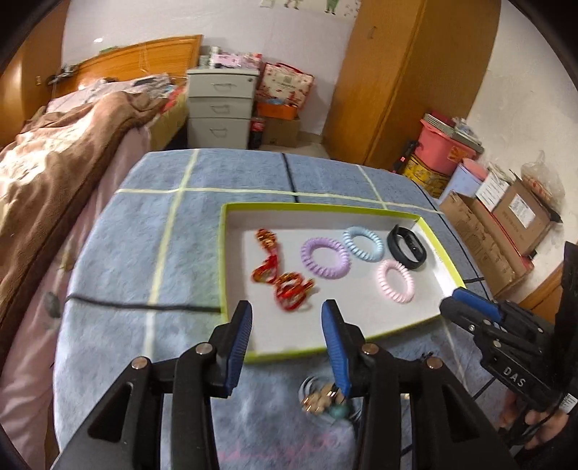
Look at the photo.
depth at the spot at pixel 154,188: 26 cm.
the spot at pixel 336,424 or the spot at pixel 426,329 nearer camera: The spot at pixel 336,424.
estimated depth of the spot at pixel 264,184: 30 cm.
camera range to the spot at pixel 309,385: 15 cm.
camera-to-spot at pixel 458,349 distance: 19 cm.
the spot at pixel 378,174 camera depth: 41 cm.
